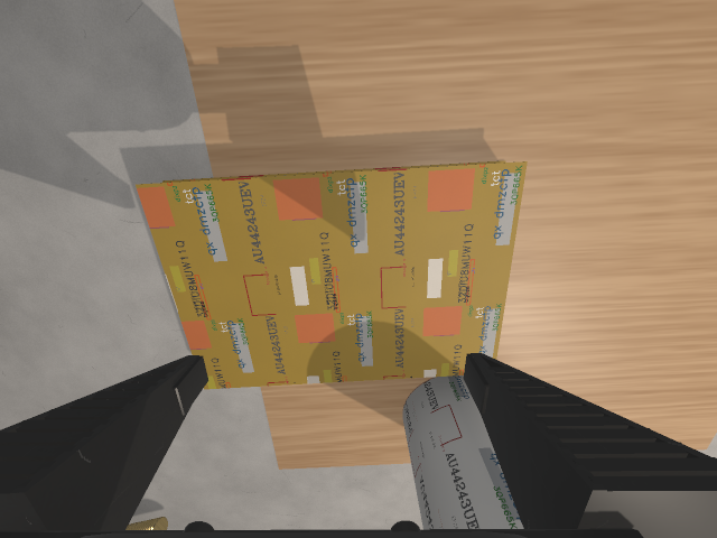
| viewer distance to the spot at <616, 280> | 182mm |
| the book near <338, 269> depth (from camera) | 153mm |
| the spot at <346, 466>–the spot at <186, 185> distance | 248mm |
| the spot at <708, 433> behind the can near <455, 460> (depth) | 85mm |
| the spot at <616, 280>–the spot at <203, 71> distance | 265mm |
| the spot at <346, 466>-the spot at <186, 185> closer to camera | the spot at <186, 185> |
| camera range to the spot at <203, 71> | 137mm |
